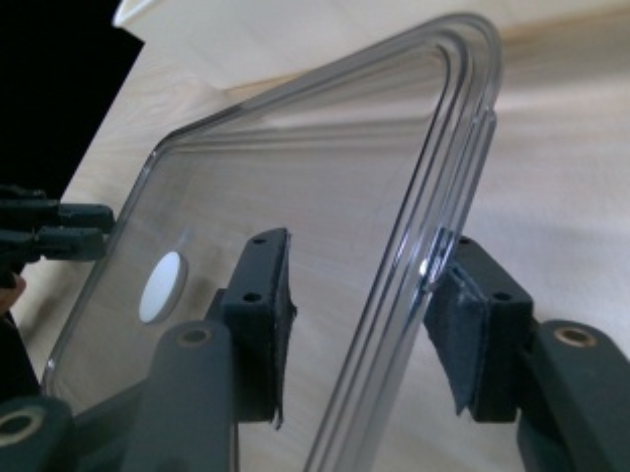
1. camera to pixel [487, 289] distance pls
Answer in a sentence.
From where the picture was taken, pixel [487, 289] is about 72 mm away.
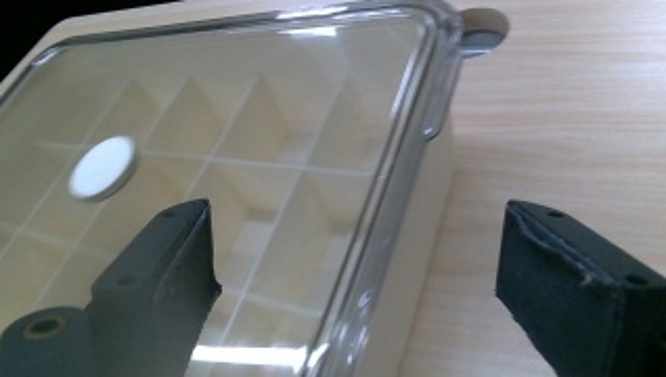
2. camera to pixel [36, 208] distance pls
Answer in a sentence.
From where the picture was taken, pixel [36, 208] is about 263 mm away.
